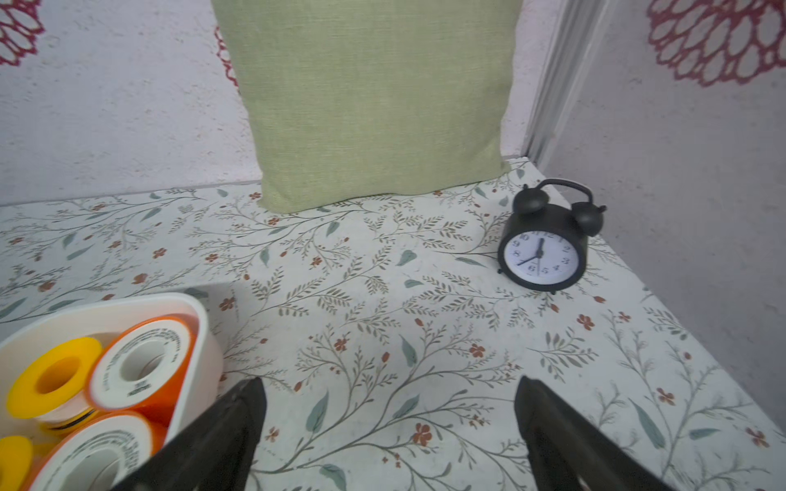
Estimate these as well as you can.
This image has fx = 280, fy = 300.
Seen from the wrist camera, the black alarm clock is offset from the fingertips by 16 cm right.
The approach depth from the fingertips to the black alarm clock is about 20 cm.
